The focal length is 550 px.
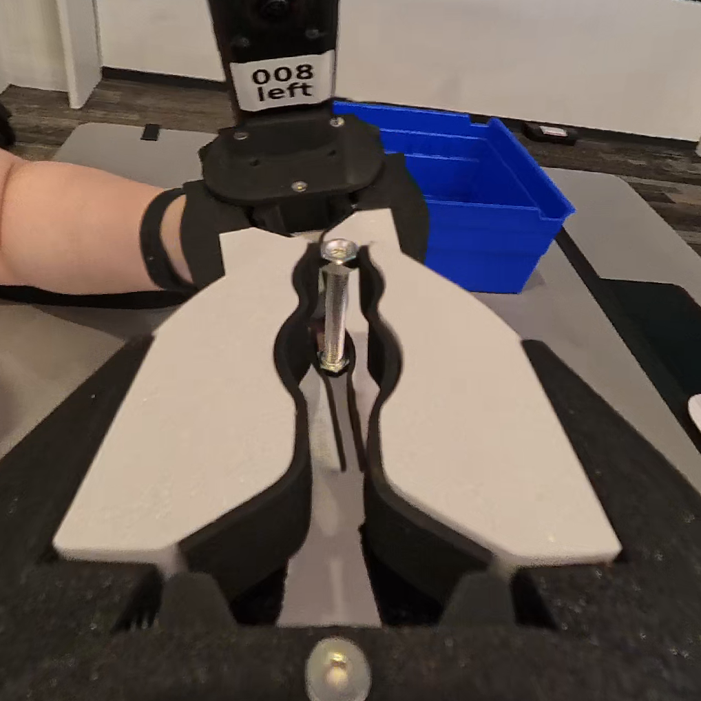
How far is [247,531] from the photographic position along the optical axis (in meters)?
0.069

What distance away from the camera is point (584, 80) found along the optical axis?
9.408ft

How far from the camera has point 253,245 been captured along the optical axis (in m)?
0.192

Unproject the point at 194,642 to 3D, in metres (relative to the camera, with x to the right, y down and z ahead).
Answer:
(-0.014, 0.026, 0.054)

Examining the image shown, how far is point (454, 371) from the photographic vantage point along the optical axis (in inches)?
3.51

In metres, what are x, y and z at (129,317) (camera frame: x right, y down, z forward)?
(-0.178, -0.029, 0.441)

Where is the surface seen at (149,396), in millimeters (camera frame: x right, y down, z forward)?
(-30, 6, 83)

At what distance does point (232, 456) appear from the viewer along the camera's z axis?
0.075 m

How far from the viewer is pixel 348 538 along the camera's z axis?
0.342 m

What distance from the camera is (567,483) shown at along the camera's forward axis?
2.89 inches

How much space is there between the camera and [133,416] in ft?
0.261

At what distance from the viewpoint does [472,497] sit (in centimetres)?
7.1
